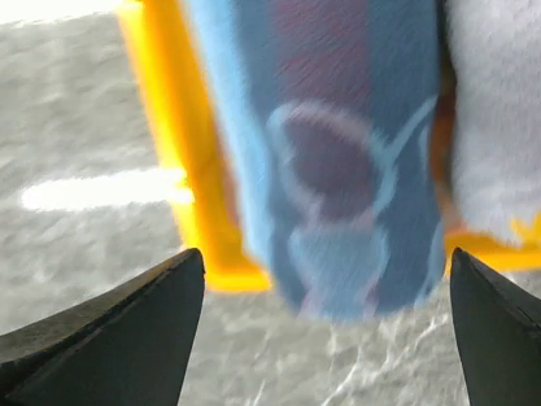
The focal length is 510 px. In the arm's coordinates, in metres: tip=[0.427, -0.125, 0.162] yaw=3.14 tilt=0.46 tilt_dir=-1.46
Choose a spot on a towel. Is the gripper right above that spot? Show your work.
Towel: at (313, 25)
Where the gripper would land: (333, 213)
Offset right in the picture ~ -0.006 m
Offset up in the picture ~ 0.063 m
Picture right, in the arm's axes = (cos(yaw), sin(yaw)) = (cos(3.14), sin(3.14)) = (-1.000, 0.002)
Picture up, in the arm's axes = (-sin(yaw), cos(yaw)) = (-0.002, -1.000)
Move = offset right * picture right + offset up * picture up = -0.006 * (-1.000, 0.002) + 0.063 * (-0.002, -1.000) = (0.006, -0.063) m
Goal = tip + move = (0.427, -0.125) + (0.006, -0.063) = (0.433, -0.188) m
Length of the move = sqrt(0.006**2 + (-0.063)**2) = 0.063 m
Lined up (within 0.02 m)? 0.063 >= 0.02, so no
